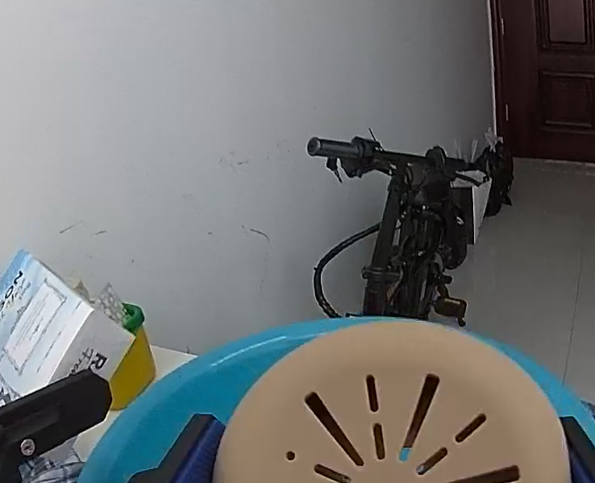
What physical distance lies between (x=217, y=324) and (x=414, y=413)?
1163 mm

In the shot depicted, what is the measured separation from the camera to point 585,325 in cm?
170.8

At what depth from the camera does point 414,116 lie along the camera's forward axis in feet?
7.37

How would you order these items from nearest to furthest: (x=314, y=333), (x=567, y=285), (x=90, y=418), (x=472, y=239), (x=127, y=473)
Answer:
(x=90, y=418)
(x=127, y=473)
(x=314, y=333)
(x=567, y=285)
(x=472, y=239)

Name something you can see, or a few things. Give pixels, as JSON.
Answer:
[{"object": "bicycle", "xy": [414, 235]}]

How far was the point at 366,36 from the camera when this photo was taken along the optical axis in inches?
69.39

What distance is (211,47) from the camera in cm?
111.7

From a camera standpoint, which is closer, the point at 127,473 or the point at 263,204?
the point at 127,473

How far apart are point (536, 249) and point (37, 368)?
256.6 cm

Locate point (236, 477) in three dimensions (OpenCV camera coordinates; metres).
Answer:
(-0.014, 0.050, 0.097)

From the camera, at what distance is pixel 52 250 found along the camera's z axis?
32.51 inches

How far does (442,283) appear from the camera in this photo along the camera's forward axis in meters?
1.81

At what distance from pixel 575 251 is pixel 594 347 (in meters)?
0.85

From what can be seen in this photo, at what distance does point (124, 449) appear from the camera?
0.33 metres

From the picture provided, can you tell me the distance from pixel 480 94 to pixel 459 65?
0.64 meters

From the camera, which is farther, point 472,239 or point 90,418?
point 472,239

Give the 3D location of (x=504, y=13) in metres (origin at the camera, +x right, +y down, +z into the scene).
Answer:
(1.558, -1.866, 3.409)

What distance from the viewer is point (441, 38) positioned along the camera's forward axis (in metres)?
2.50
